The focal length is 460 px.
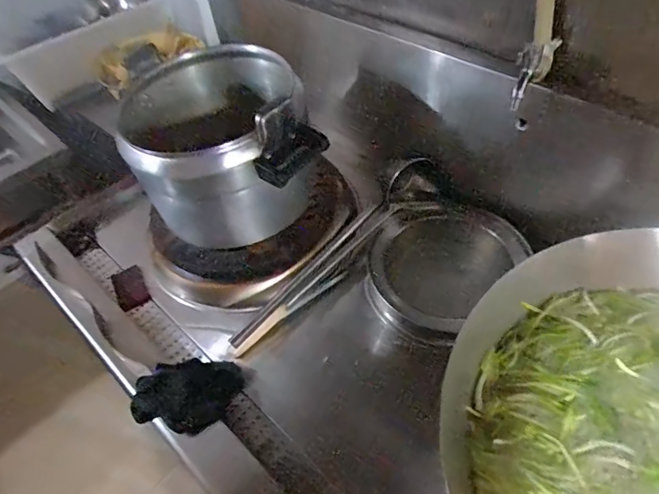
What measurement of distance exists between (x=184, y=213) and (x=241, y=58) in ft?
1.013

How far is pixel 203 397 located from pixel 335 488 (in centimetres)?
26.3

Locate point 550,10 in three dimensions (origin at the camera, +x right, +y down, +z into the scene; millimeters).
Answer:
(342, -366, 714)

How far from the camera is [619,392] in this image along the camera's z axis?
56.3 cm

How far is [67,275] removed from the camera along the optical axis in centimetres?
105.7

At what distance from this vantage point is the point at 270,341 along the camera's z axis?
0.856 m

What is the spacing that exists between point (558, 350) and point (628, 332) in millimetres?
105

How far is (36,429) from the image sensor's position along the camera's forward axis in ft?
4.176

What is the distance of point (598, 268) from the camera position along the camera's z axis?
65.1 cm

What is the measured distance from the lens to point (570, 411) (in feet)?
1.827

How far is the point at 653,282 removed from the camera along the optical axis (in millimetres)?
645

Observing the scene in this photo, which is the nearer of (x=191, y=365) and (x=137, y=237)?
(x=191, y=365)

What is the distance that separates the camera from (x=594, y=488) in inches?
19.94

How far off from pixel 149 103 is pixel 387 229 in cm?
51.2

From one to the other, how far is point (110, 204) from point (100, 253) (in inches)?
5.79

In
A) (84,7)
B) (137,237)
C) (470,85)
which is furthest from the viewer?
(84,7)

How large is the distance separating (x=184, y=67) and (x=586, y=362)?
0.854 m

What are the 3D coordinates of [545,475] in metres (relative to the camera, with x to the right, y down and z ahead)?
(0.241, 0.255, 0.515)

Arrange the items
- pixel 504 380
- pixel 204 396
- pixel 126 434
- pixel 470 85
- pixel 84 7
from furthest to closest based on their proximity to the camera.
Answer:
pixel 84 7 → pixel 126 434 → pixel 470 85 → pixel 204 396 → pixel 504 380

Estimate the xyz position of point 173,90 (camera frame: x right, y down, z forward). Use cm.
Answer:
(-30.3, -30.3, 89.5)

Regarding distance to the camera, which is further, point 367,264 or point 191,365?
point 367,264

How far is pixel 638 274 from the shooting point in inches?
25.51

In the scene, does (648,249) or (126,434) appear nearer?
(648,249)
